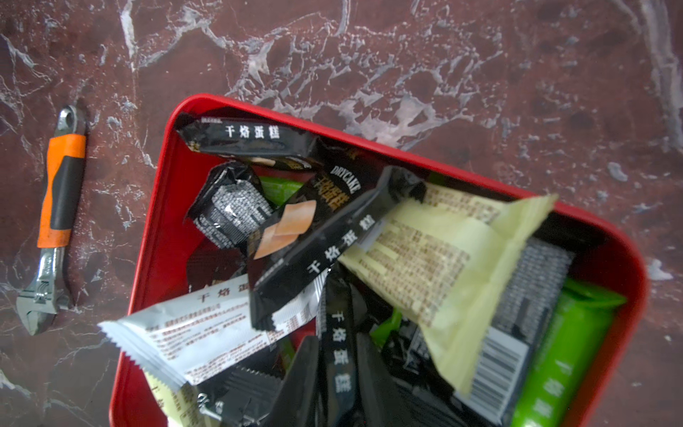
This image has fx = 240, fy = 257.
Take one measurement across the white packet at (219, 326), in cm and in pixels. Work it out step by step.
Actual span ≈ 4.0 cm
Edge pixels: (206, 287), (232, 365)
Apparent span = √((232 - 206)² + (365 - 287)²) = 82 px
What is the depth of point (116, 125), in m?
0.198
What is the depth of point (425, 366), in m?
0.087
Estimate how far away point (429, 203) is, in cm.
8.6
